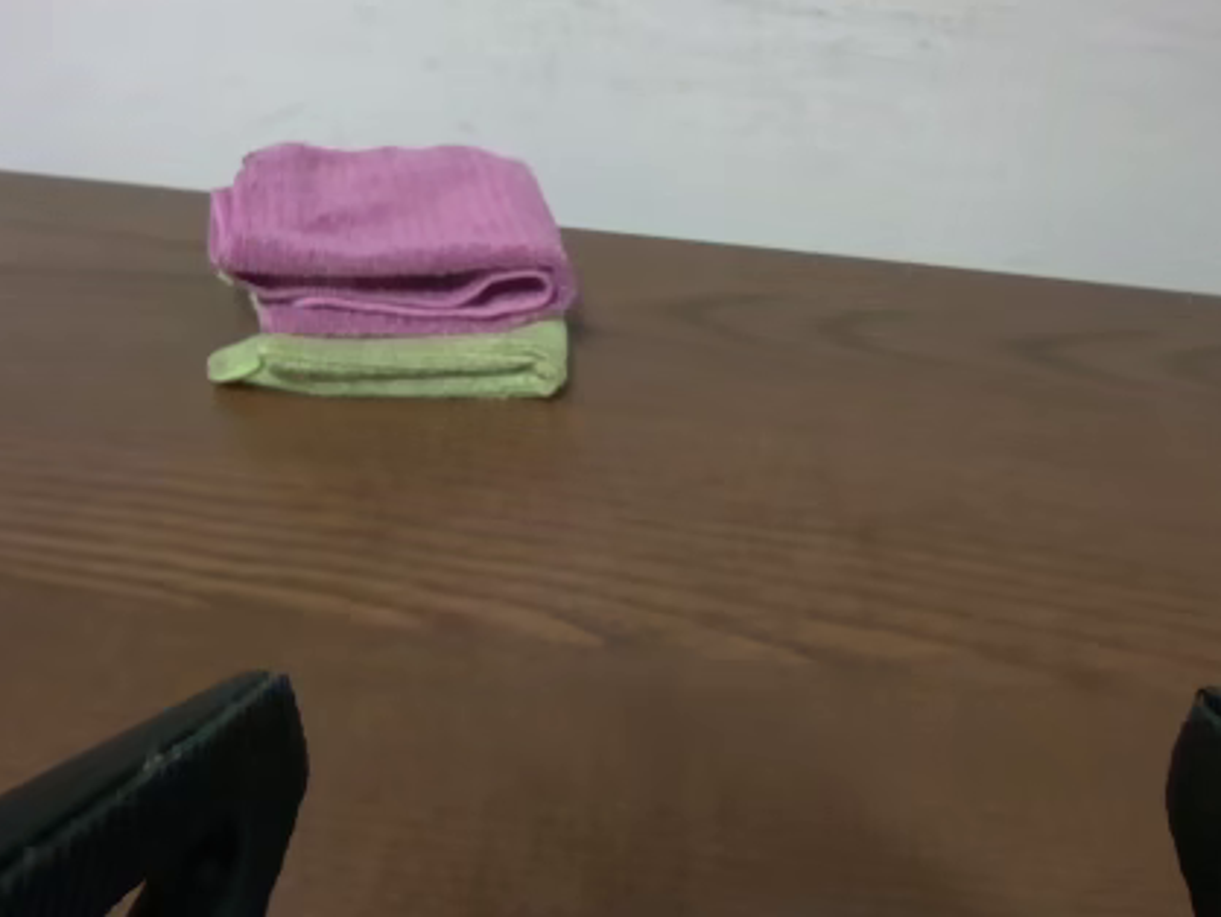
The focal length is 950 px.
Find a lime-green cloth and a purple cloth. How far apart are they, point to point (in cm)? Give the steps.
Lime-green cloth: pixel (486, 363), depth ~ 43.8 cm
Purple cloth: pixel (384, 243), depth ~ 42.8 cm
Offset in the image plane ~ 7.0 cm
Depth offset = 43.8 - 42.8 = 1.0 cm
Straight-line distance = sqrt(offset in the image plane**2 + depth offset**2) = sqrt(7.0**2 + 1.0**2) = 7.1 cm
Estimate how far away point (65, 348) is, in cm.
44.6
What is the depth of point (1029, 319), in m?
0.57
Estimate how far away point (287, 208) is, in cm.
43.5
